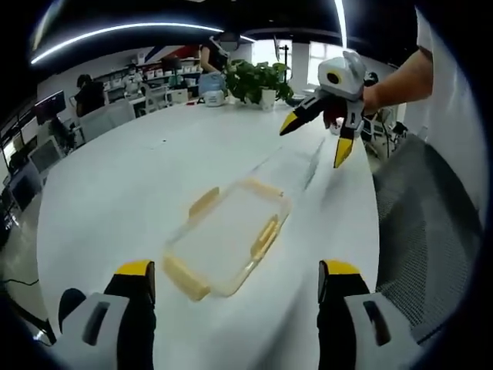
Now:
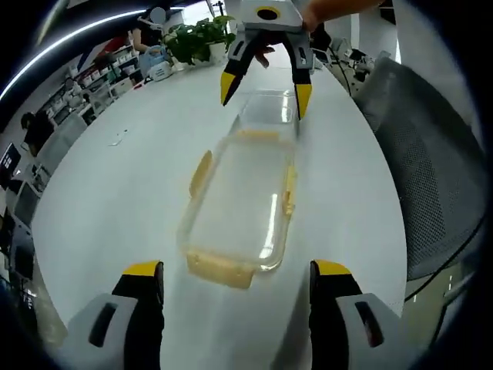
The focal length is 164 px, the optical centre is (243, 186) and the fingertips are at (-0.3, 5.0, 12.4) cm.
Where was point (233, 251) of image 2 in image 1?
[201, 270]
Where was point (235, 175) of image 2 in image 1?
[230, 214]
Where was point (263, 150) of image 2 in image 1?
[262, 202]
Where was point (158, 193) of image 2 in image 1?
[165, 204]
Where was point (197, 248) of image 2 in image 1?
[174, 256]
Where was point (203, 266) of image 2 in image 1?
[173, 269]
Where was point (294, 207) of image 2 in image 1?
[264, 256]
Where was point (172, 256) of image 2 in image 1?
[157, 257]
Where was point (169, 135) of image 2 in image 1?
[197, 161]
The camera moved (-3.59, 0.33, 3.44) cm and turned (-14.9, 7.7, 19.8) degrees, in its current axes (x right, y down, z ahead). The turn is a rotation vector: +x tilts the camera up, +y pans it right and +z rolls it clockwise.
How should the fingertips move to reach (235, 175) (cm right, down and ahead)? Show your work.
Same point in image 1: (230, 214)
Lens distortion: small
Corrected for the turn = (230, 214) rotated by (14.9, -7.7, -19.8) degrees = (211, 179)
Disparity in x = 211 - 235 = -24 px
Pixels from centre = 211 - 243 = -32 px
Depth = (focal length * move right - pixels from centre * move ahead) / disparity = (164 * (-3.59) - (-32) * 3.44) / (-24) = (-588.76 - (-110.08)) / (-24) = -478.68 / (-24) = 19.9 cm
Right of the camera = (x - centre x) * depth / focal length = (235 - 243) * 19.9 / 164 = -1.0 cm
Down from the camera = (y - centre y) * depth / focal length = (175 - 186) * 19.9 / 164 = -1.3 cm
From the fingertips = (right, down, depth) - fingertips = (-1.0, -1.3, 19.9) - (-0.3, 5.0, 12.4) = (-0.7, -6.3, 7.5) cm
Between the fingers? no
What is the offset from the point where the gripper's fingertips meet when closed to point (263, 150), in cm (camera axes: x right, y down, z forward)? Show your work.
Same point in image 1: (262, 202)
Lens distortion: small
Corrected for the turn = (262, 202) rotated by (14.9, -7.7, -19.8) degrees = (237, 156)
Disparity in x = 237 - 263 = -26 px
Pixels from centre = 237 - 243 = -6 px
Depth = (focal length * move right - pixels from centre * move ahead) / disparity = (164 * (-3.59) - (-6) * 3.44) / (-26) = (-588.76 - (-20.64)) / (-26) = -568.12 / (-26) = 21.9 cm
Right of the camera = (x - centre x) * depth / focal length = (263 - 243) * 21.9 / 164 = 2.7 cm
Down from the camera = (y - centre y) * depth / focal length = (150 - 186) * 21.9 / 164 = -4.8 cm
From the fingertips = (right, down, depth) - fingertips = (2.7, -4.8, 21.9) - (-0.3, 5.0, 12.4) = (3.0, -9.8, 9.5) cm
Between the fingers? no
